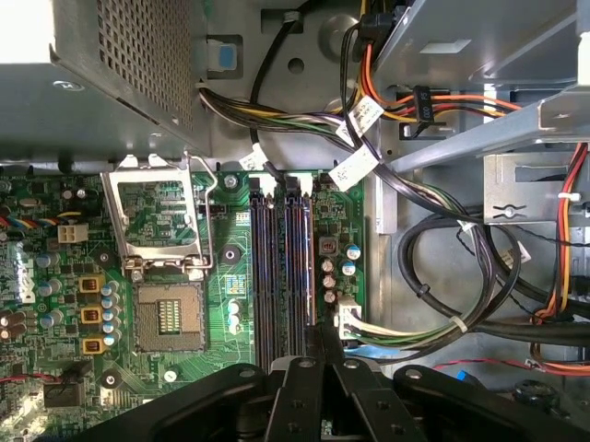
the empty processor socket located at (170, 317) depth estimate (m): 0.219
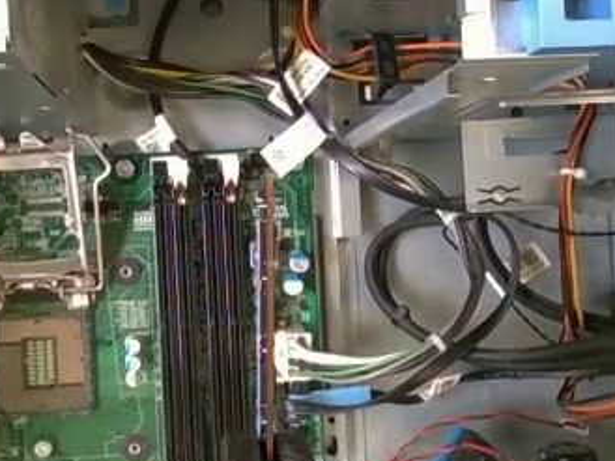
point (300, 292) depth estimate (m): 0.310
